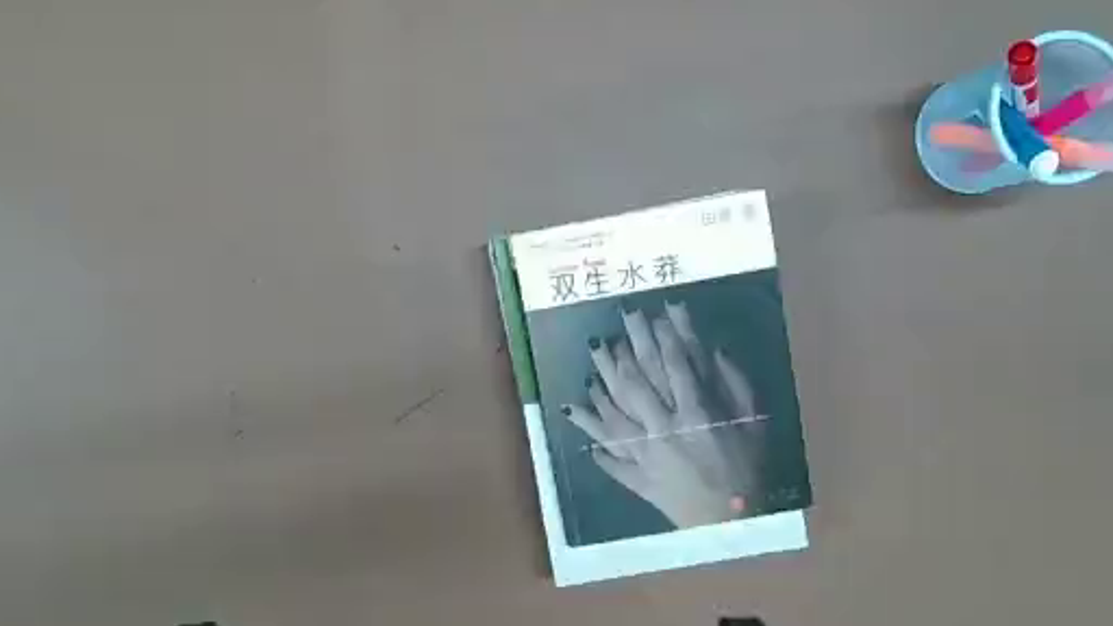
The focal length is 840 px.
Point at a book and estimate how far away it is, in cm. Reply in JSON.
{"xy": [644, 327], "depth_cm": 54.4}
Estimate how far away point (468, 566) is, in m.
0.607
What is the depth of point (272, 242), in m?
0.591
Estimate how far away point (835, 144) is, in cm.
59.3
